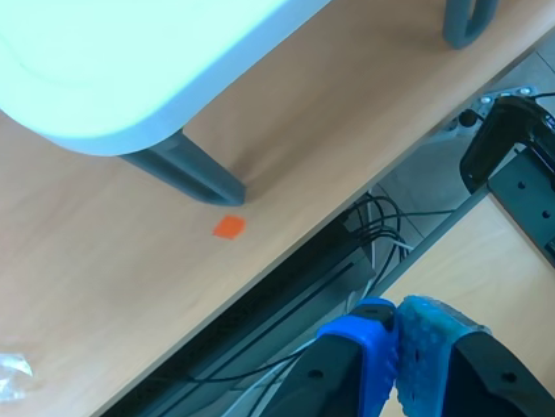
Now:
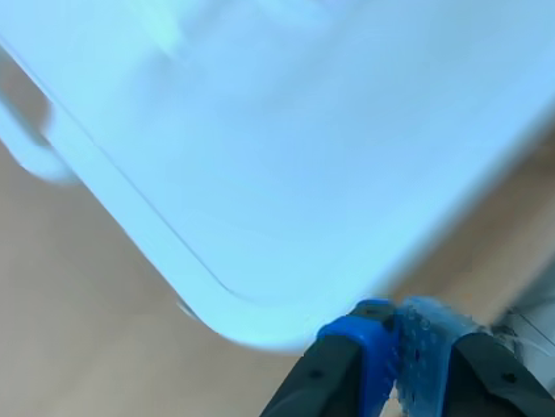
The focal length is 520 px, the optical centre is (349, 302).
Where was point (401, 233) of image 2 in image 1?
[225, 30]
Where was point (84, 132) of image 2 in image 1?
out of view
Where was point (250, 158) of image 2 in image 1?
out of view
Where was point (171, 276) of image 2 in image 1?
out of view
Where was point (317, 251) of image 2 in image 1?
[132, 39]
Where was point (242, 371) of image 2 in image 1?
[93, 219]
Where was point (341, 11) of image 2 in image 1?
out of view
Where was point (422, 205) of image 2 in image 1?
[251, 2]
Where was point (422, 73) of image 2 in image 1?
out of view
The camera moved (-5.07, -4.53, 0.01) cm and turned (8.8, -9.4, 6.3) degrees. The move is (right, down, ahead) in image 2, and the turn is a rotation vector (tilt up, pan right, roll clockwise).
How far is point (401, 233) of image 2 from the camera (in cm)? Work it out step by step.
Same point in image 1: (225, 30)
Lens distortion: small
With the camera's turn undone = (225, 30) rotated by (-8.8, 9.4, -6.3) degrees = (295, 140)
Disparity in x = 295 - 401 = -106 px
Pixels from centre = 295 - 349 = -54 px
Depth = (focal length × move right - pixels from centre × move ahead) / disparity = (520 × (-5.07) - (-54) × 0.01) / (-106) = (-2636.4 - (-0.54)) / (-106) = -2635.86 / (-106) = 24.9 cm
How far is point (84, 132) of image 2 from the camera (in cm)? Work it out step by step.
Same point in image 1: out of view, so can't triangulate
Depth by eye ≈ 29.4 cm
